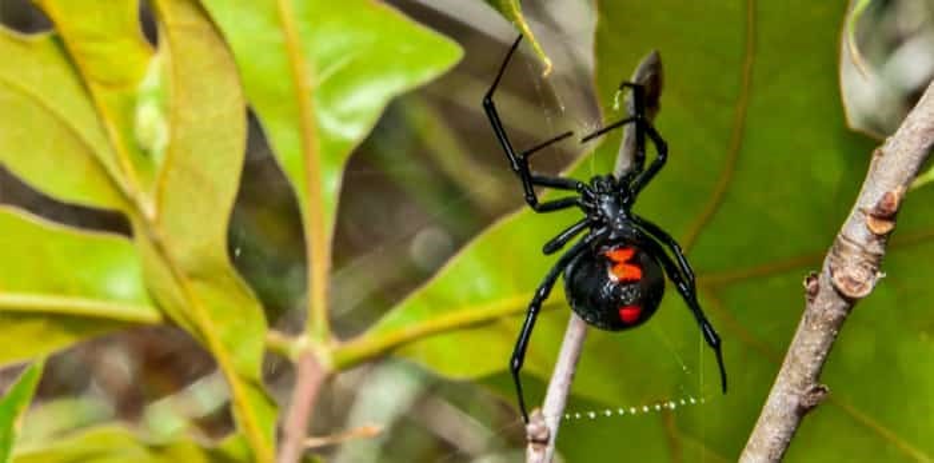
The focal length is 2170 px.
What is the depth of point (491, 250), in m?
0.172
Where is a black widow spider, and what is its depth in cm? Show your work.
Pixel: (609, 240)
Endpoints: (521, 35), (723, 392)
Span in pixels = √((723 − 521)² + (392 − 35)²) = 410 px
True span ≈ 3.2 cm
Distance = focal length × true span ÷ span in pixels = 2170 × 3.2 ÷ 410 = 16.9 cm
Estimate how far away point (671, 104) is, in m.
0.160
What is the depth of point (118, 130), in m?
0.166
